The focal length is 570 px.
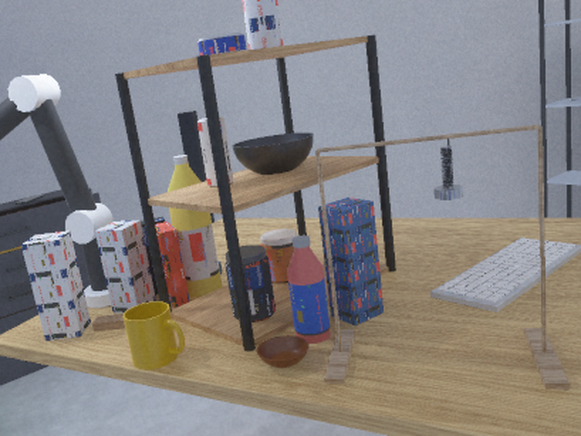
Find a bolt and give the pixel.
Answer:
(448, 186)

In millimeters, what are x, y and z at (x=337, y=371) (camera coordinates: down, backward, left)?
(231, -862, -69)

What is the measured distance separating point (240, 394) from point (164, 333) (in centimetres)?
17.9

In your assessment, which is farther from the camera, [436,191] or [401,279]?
[401,279]

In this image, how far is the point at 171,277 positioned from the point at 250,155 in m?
0.31

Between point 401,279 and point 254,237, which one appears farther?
point 254,237

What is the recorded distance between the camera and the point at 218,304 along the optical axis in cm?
116.9

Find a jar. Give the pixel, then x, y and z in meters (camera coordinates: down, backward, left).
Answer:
(254, 283), at (0.121, -1.041, 0.066)

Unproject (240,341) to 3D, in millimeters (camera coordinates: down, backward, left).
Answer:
(219, -1001, 89)

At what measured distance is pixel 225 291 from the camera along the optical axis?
1234 millimetres

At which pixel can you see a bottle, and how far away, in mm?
(307, 293), 958 mm

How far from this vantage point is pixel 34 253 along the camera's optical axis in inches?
42.12

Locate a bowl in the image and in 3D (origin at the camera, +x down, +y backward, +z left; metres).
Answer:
(283, 351), at (0.224, -0.954, 0.013)

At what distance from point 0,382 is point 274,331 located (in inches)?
82.59

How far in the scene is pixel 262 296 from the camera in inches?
41.42

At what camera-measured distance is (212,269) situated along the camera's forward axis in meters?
1.25

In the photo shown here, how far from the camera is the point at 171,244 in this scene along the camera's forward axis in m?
1.18

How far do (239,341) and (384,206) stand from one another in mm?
438

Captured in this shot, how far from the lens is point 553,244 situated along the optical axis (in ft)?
4.14

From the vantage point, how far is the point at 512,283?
3.583 feet
